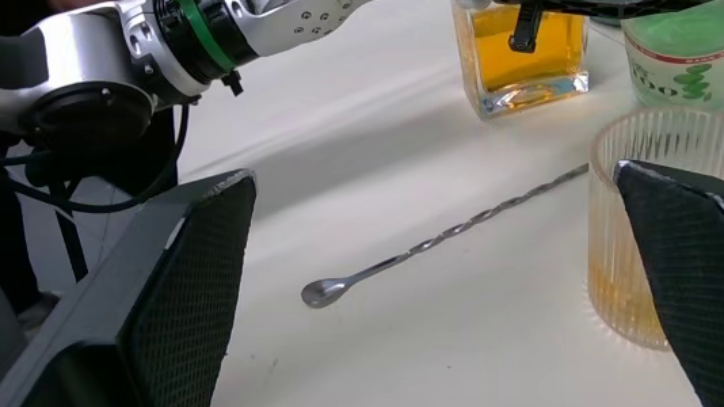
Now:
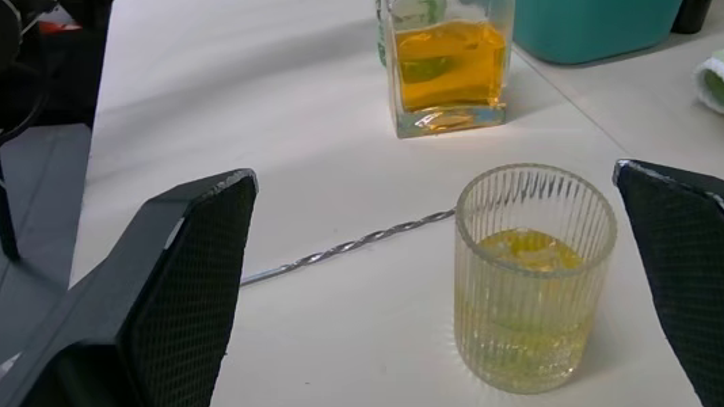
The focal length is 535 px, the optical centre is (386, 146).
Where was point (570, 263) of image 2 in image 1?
hidden
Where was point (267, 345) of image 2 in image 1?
[398, 333]
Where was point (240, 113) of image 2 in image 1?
[318, 120]
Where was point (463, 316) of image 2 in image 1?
[601, 276]
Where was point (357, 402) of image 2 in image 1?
[503, 378]
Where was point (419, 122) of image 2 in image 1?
[500, 101]
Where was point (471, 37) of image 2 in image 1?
hidden
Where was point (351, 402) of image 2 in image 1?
[497, 378]
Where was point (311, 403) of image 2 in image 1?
[456, 384]
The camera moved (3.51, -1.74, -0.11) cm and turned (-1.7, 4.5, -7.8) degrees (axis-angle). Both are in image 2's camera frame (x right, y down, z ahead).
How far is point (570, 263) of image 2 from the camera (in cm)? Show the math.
Same point in image 1: hidden, so can't triangulate
Estimated depth: about 25.0 cm
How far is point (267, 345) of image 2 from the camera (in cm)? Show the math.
Same point in image 1: (398, 333)
Lens distortion: small
With the camera's turn undone = (398, 333) rotated by (1.7, -4.5, 7.8) degrees = (332, 313)
Disparity in x = 332 - 267 = 65 px
Pixels from centre = 332 - 386 = -54 px
Depth = (focal length * move right - pixels from centre * move ahead) / disparity = (535 * 3.51 - (-54) * (-0.11)) / 65 = (1877.85 - 5.94) / 65 = 1871.91 / 65 = 28.8 cm
